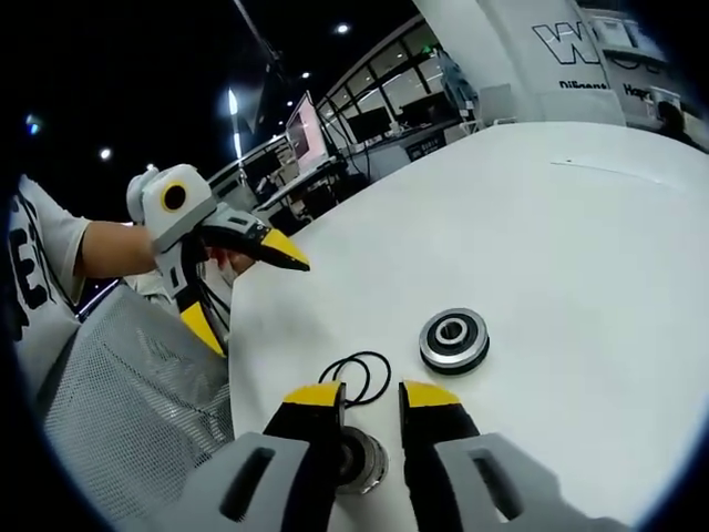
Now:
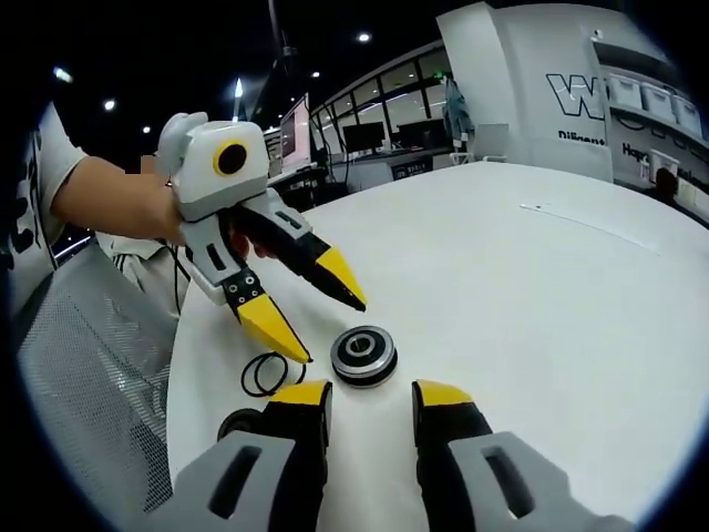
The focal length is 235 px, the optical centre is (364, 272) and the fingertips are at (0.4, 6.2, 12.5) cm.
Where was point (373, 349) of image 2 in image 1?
[466, 334]
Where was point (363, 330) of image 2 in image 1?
[452, 314]
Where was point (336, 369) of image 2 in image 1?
[427, 361]
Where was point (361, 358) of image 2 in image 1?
[454, 345]
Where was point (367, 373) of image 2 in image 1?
[462, 361]
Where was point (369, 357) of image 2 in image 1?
[462, 343]
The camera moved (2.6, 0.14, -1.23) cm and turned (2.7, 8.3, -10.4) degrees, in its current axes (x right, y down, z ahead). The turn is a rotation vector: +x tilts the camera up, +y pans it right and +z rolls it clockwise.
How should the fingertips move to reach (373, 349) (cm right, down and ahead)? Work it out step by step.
Same point in image 1: (466, 334)
Lens distortion: too large to triangulate
Depth by eye ~ 14.1 cm
Right of the camera ~ 0.6 cm
Down from the camera ~ 4.8 cm
From the fingertips = (right, down, depth) - fingertips = (0.6, 4.8, 14.1) - (0.4, 6.2, 12.5) = (0.2, -1.4, 1.6) cm
Between the fingers? no
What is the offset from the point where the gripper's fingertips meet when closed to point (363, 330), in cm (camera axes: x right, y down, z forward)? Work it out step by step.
Same point in image 1: (452, 314)
Lens distortion: too large to triangulate
Depth by eye ~ 15.8 cm
Right of the camera = (x - centre x) * depth / focal length = (363 - 364) * 15.8 / 235 = -0.1 cm
Down from the camera = (y - centre y) * depth / focal length = (330 - 272) * 15.8 / 235 = 3.9 cm
From the fingertips = (right, down, depth) - fingertips = (-0.1, 3.9, 15.8) - (0.4, 6.2, 12.5) = (-0.5, -2.3, 3.3) cm
Between the fingers? no
